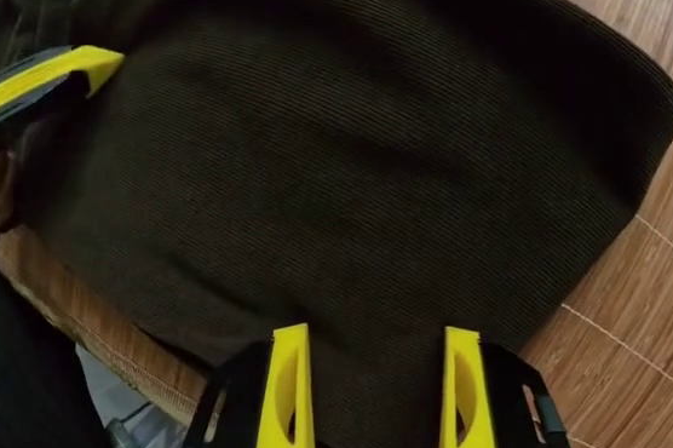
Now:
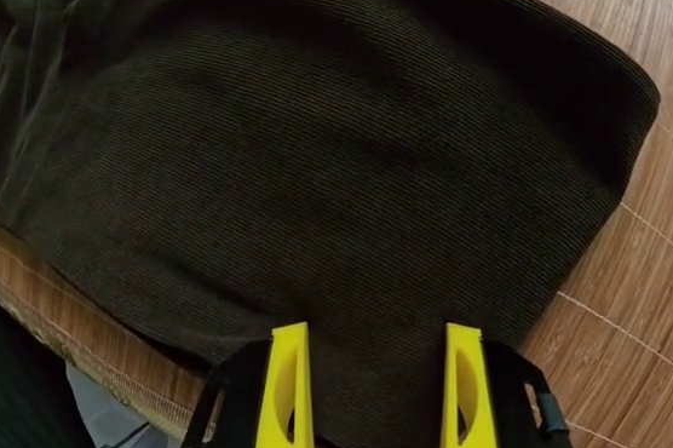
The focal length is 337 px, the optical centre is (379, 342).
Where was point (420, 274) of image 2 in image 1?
[419, 282]
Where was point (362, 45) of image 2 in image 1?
[365, 41]
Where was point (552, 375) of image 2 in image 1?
[551, 385]
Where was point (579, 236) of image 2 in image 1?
[586, 252]
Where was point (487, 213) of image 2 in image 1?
[490, 224]
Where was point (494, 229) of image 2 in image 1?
[497, 240]
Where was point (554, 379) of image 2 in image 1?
[553, 389]
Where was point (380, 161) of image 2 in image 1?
[382, 165]
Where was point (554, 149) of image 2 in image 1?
[566, 159]
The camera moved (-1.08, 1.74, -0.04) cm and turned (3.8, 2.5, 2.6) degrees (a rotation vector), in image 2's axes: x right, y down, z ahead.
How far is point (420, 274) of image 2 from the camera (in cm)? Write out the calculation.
Same point in image 1: (419, 282)
Lens distortion: small
With the camera's turn undone = (419, 282) rotated by (-3.8, -2.5, -2.6) degrees = (402, 304)
Disparity in y = 304 - 274 = 30 px
Pixels from centre = 304 - 342 = -38 px
Depth = (focal length * move down - pixels from centre * move ahead) / disparity = (337 * 1.74 - (-38) * (-0.04)) / 30 = (586.38 - 1.52) / 30 = 584.86 / 30 = 19.5 cm
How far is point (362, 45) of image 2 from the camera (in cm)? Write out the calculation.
Same point in image 1: (365, 41)
Lens distortion: too large to triangulate
Estimated depth: about 14.5 cm
